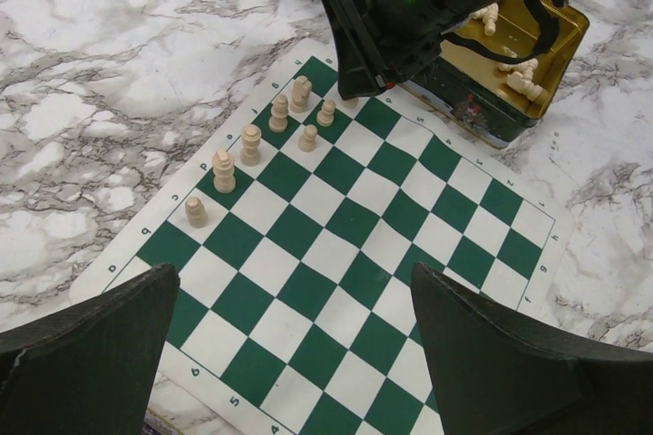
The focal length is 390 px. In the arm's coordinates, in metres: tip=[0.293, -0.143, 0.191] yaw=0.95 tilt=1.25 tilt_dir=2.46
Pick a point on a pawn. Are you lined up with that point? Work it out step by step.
Pawn: pixel (194, 207)
Where the gripper would land if lowered straight down: (265, 327)
Offset right in the picture: about -0.058 m
Offset up in the picture: about 0.081 m
Picture right, in the arm's axes = (cos(yaw), sin(yaw)) = (cos(0.95), sin(0.95)) = (0.582, 0.813)
Picture up, in the arm's axes = (-sin(yaw), cos(yaw)) = (-0.813, 0.582)
Move = offset right * picture right + offset up * picture up = -0.058 * (0.582, 0.813) + 0.081 * (-0.813, 0.582) = (-0.100, 0.000) m
Goal = tip + move = (0.293, -0.143) + (-0.100, 0.000) = (0.193, -0.143) m
Length of the move = sqrt((-0.100)^2 + 0.000^2) = 0.100 m
Lined up (within 0.02 m)? 0.100 >= 0.02, so no
